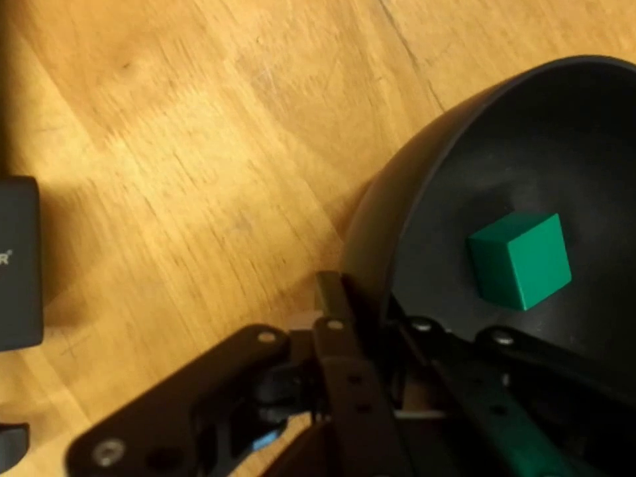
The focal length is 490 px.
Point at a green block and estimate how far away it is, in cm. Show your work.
Pixel: (519, 256)
Opposite edges: (508, 214), (532, 306)
Apparent size = √((532 - 508)² + (306 - 214)²) = 95 px
Actual size ≈ 3.8 cm
Distance from the camera = focal length · actual size / apparent size = 490 · 3.8 / 95 = 19.6 cm
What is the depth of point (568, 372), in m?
0.107
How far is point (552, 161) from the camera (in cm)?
19.1
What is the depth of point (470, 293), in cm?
20.8
